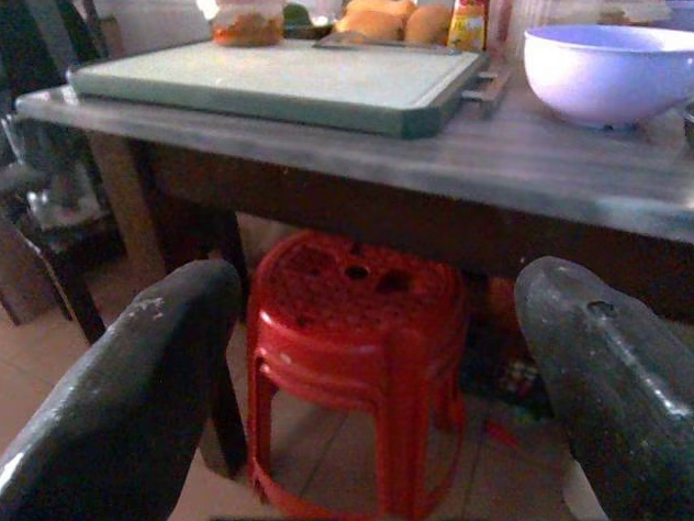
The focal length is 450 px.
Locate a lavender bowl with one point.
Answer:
(607, 69)

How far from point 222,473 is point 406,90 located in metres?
0.79

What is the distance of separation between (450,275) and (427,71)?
26.0 cm

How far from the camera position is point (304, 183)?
0.36m

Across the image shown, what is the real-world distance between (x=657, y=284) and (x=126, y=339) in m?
0.31

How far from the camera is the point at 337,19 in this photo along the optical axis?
0.65m

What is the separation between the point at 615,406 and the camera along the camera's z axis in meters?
0.07

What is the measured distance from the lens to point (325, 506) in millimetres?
784

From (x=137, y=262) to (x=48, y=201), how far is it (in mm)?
358

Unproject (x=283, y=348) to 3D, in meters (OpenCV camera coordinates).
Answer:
(-0.075, 0.107, 0.538)

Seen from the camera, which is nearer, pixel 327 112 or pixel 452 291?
pixel 327 112

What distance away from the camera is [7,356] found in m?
1.10

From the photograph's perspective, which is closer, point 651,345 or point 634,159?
point 651,345

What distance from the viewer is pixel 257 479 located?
78.0 centimetres

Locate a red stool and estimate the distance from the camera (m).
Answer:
[360,359], 0.511 m

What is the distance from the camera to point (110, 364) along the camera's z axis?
2.45 inches

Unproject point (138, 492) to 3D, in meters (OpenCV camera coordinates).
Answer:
(-0.029, 0.032, 0.062)

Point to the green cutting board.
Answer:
[278, 71]

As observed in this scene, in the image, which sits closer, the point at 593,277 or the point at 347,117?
the point at 593,277

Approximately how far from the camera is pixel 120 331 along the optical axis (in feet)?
0.22
